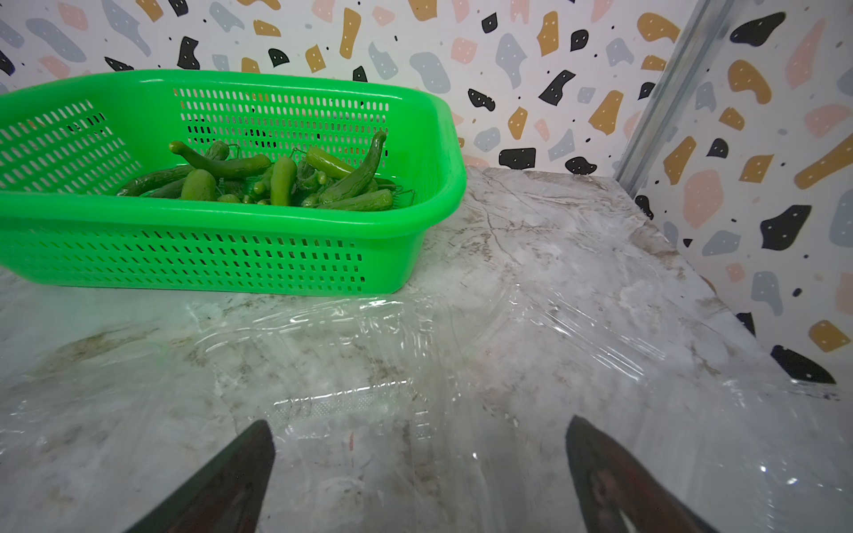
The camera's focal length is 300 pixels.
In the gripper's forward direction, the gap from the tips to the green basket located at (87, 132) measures 248 mm.
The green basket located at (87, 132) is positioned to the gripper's left.
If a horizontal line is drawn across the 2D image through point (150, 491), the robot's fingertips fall above it.
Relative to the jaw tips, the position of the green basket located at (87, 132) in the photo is higher.
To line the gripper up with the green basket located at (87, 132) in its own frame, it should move 327 mm left and 66 mm up.
